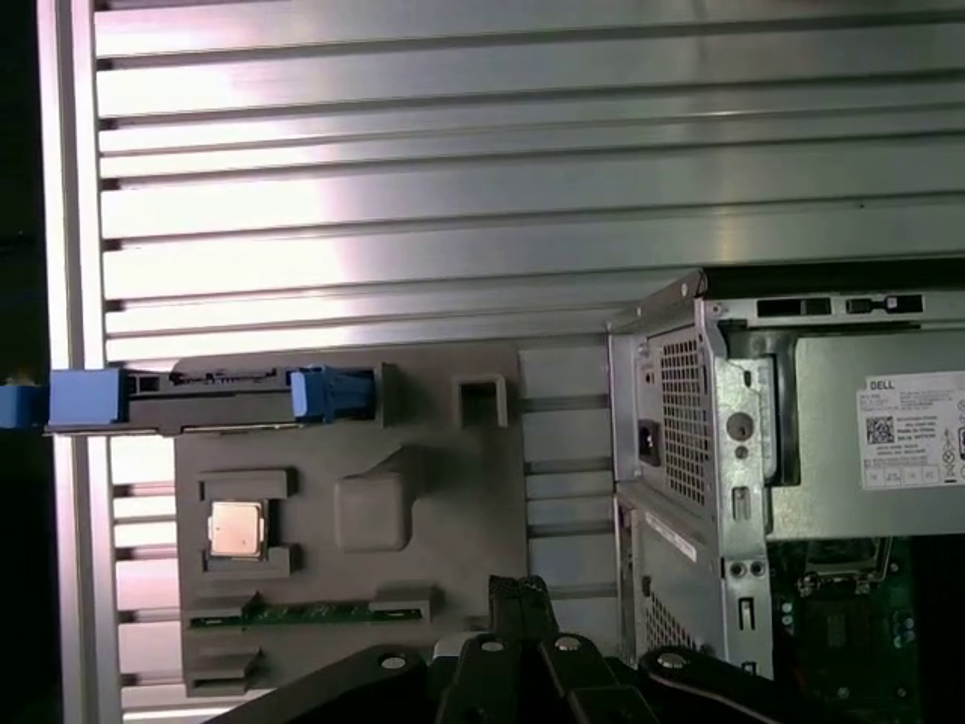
**Question:** Ignore everything else; how wide is the square silver processor chip at 235,524, in m?
**Answer:** 0.034

